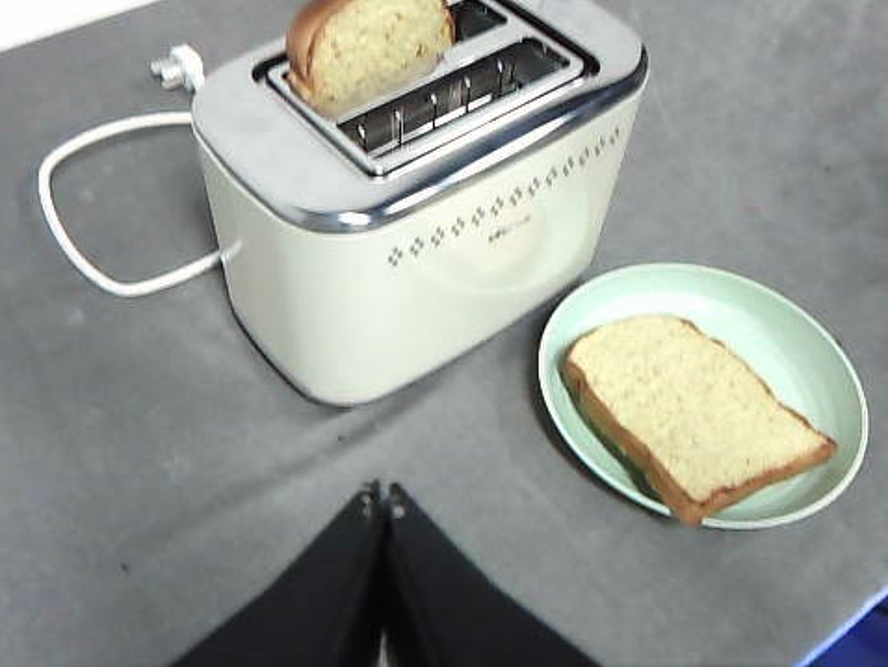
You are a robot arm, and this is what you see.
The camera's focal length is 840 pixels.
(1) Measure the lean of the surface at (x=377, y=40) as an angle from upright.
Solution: About 9°.
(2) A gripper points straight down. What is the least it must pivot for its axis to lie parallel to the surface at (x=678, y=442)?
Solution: About 80°.
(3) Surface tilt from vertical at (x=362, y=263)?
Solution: About 0°.
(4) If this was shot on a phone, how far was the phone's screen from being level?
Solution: About 38°.
